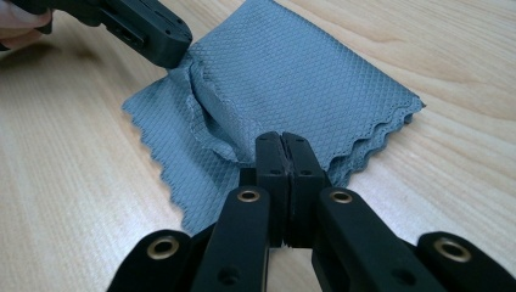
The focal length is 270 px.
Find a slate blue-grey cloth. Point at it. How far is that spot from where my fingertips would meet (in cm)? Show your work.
Where the fingertips would meet: at (278, 166), depth ~ 11.2 cm
Slate blue-grey cloth: at (268, 77), depth ~ 14.8 cm
Forward = object depth - fingertip depth = 14.8 - 11.2 = 3.6 cm
Right of the fingertips ~ -0.3 cm
Down from the fingertips ~ -4.7 cm
Straight-line distance = sqrt(forward**2 + right**2 + down**2) = sqrt(3.6**2 + (-0.3)**2 + (-4.7)**2) = 5.9 cm
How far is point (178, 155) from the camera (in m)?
0.130
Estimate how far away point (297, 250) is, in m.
0.112
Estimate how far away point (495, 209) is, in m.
0.114
